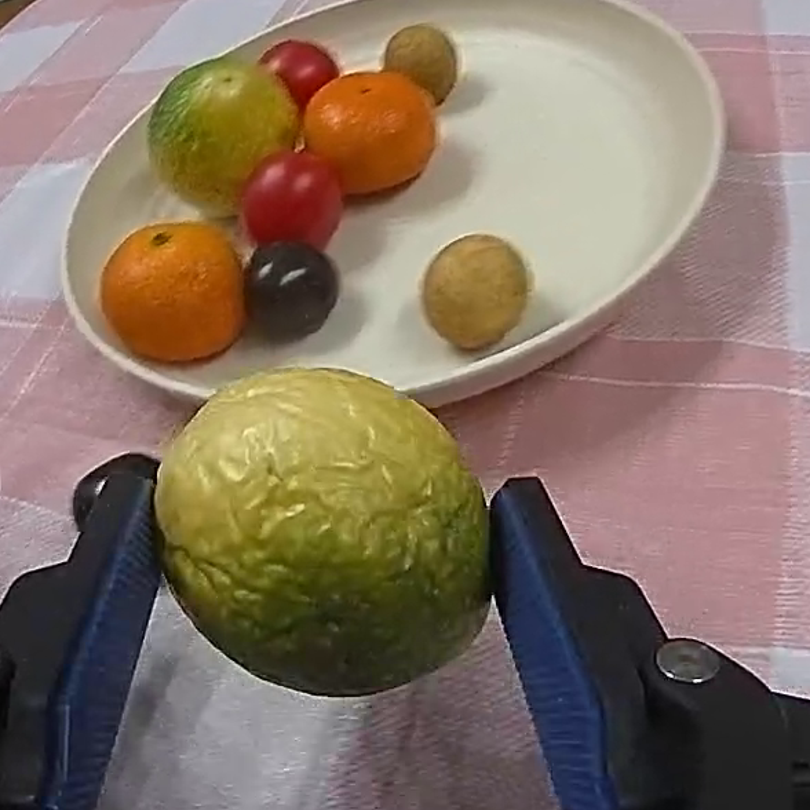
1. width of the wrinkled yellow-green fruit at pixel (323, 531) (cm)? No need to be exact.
5 cm.
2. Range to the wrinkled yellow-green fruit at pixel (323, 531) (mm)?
103 mm.
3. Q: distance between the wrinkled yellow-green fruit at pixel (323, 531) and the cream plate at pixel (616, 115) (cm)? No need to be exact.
19 cm.
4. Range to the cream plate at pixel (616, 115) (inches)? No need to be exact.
10 in.
